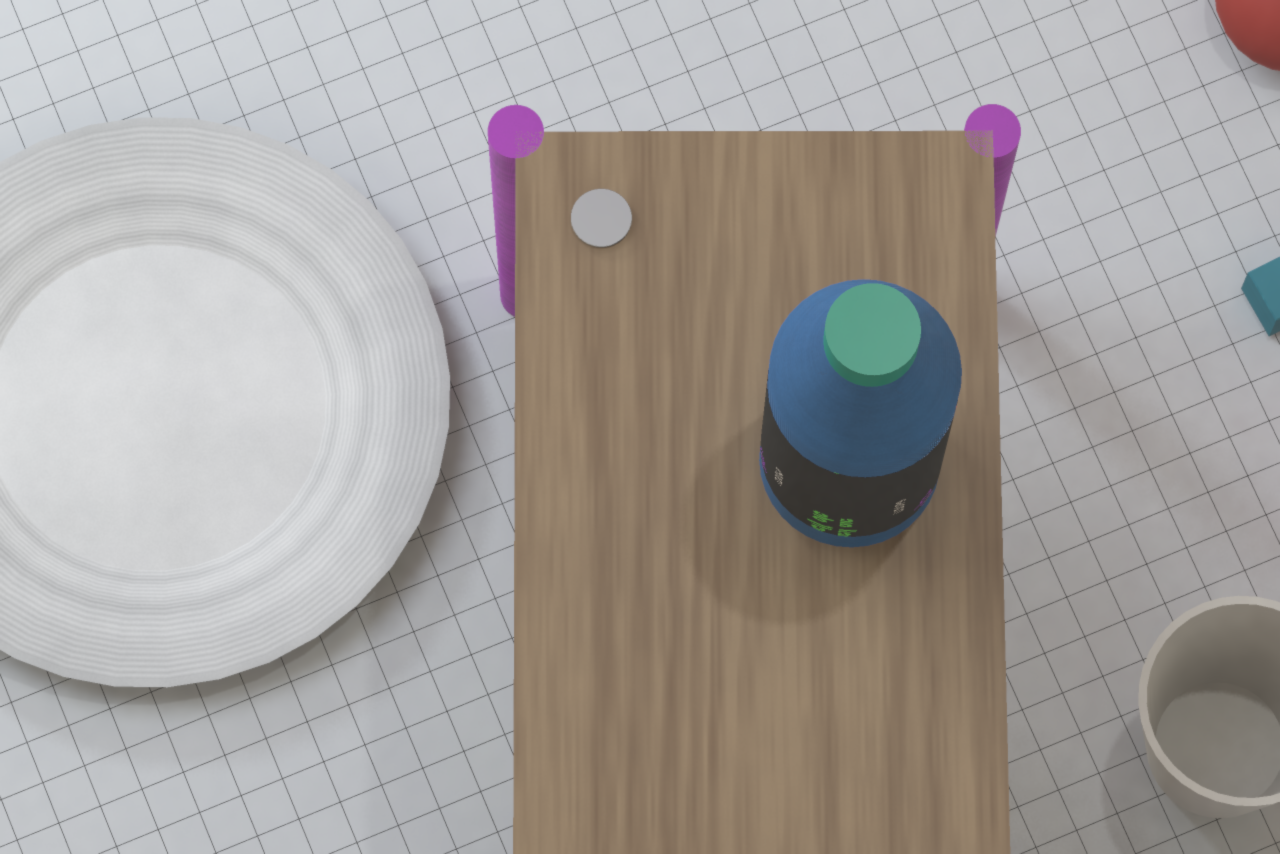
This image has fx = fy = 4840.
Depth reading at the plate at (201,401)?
approx. 1.86 m
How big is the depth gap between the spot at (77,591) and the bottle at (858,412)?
approx. 0.31 m
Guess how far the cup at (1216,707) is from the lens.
approx. 1.83 m
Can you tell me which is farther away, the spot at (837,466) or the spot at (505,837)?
the spot at (505,837)
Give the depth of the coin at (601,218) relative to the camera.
approx. 1.68 m
